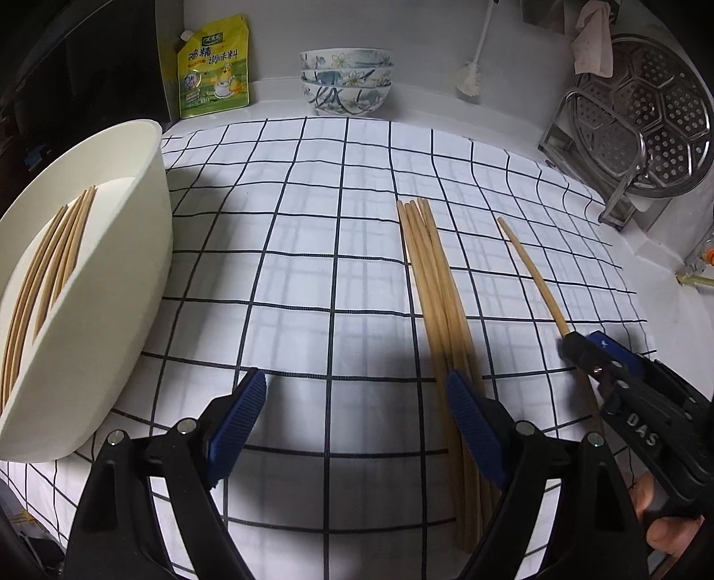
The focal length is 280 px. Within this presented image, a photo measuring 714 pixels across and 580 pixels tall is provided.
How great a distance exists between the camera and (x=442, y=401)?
0.130 metres

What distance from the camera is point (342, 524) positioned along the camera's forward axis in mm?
93

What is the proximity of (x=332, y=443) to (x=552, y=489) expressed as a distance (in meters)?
0.138

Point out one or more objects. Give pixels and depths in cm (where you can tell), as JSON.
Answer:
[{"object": "yellow pouch", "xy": [214, 67]}, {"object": "cream tub", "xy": [134, 286], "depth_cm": 9.7}, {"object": "perforated steamer plate", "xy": [643, 116]}, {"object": "checked cloth", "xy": [313, 250], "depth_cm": 17.5}]

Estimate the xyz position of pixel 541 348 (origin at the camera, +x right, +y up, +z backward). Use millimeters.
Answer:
(126, -34, -154)

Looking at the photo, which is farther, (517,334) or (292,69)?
(292,69)

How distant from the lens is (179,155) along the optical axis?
9.10 inches

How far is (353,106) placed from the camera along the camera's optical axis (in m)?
0.267

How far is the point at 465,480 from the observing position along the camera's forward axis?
10.7 cm

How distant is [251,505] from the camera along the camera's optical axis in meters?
0.092

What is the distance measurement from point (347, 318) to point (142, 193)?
0.414 feet

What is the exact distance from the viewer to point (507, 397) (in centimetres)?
13.5

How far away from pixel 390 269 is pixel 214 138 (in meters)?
0.258

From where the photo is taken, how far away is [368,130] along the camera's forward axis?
25.5 cm

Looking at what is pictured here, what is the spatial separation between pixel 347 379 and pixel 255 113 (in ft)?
1.284

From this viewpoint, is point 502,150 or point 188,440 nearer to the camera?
point 188,440

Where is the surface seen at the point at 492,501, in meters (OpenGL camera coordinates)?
(0.070, -0.104, -0.099)

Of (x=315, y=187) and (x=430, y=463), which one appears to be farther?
(x=315, y=187)
